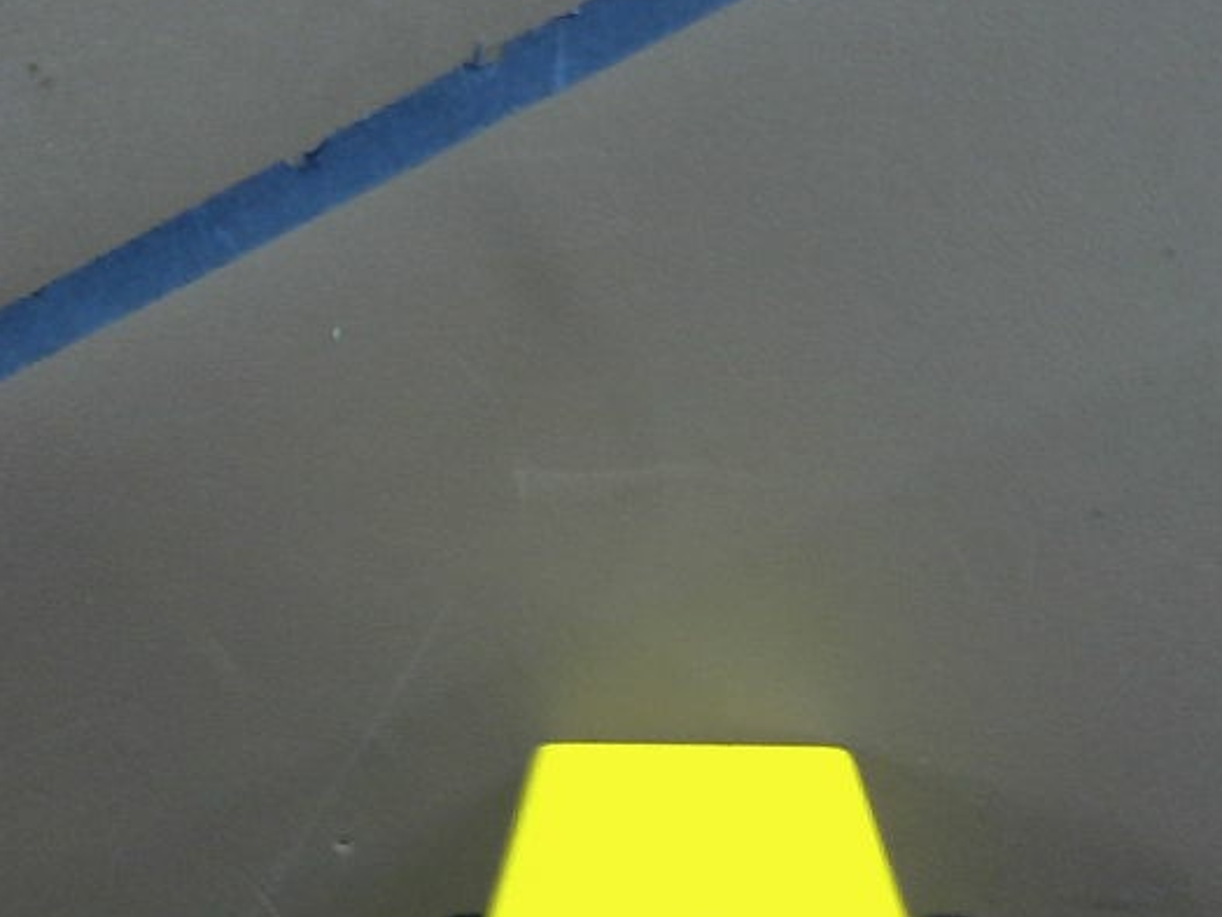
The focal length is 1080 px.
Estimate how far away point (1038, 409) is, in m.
0.163
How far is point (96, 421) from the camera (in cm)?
17.0
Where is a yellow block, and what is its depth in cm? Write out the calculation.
Position in the image: (642, 841)
Edges: (511, 842), (880, 842)
Size in pixels = 880 - 511 = 369 px
Physical size ≈ 4.9 cm
Distance from the camera = focal length · physical size / size in pixels = 1080 · 4.9 / 369 = 14.3 cm
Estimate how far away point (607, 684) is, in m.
0.171
